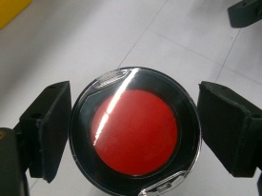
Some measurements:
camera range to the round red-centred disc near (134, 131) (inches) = 3.5
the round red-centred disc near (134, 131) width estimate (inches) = 1.4
